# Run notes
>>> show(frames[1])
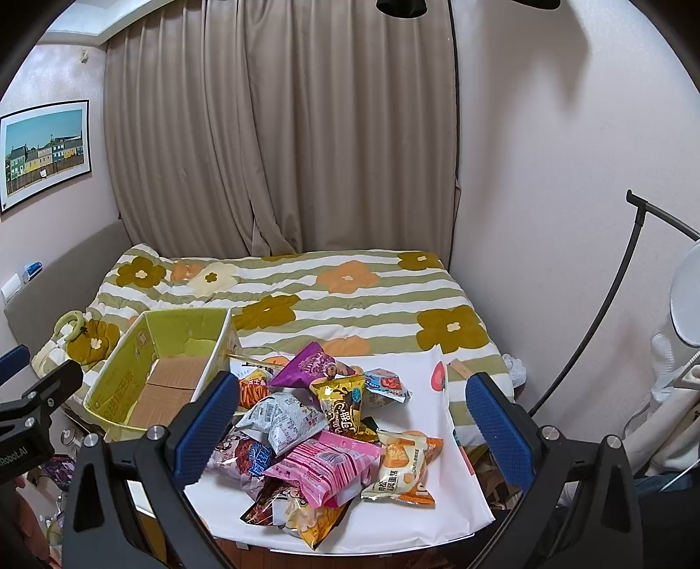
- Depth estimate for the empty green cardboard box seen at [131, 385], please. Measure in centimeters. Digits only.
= 41.9
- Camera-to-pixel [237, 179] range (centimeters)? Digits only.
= 130.0
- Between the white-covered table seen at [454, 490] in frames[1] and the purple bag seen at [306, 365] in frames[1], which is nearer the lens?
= white-covered table
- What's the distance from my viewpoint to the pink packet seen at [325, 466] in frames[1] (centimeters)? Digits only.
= 27.5
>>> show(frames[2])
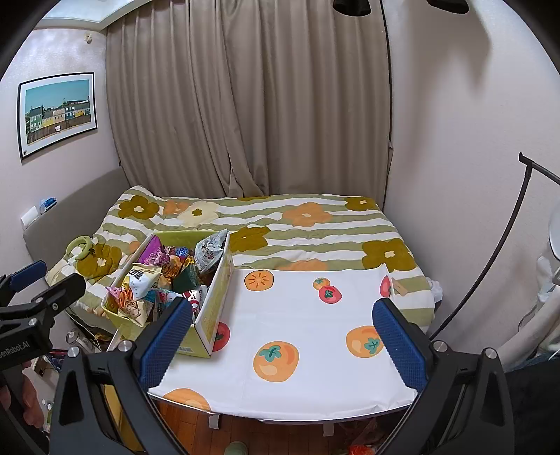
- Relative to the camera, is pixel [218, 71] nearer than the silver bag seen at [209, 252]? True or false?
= False
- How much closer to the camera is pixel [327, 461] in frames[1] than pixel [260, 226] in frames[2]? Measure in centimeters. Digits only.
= 90.1
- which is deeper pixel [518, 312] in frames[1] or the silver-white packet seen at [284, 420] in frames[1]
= pixel [518, 312] in frames[1]
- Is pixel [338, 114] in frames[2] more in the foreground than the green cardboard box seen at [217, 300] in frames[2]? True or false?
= False
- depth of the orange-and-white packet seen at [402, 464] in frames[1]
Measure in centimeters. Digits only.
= 31.8
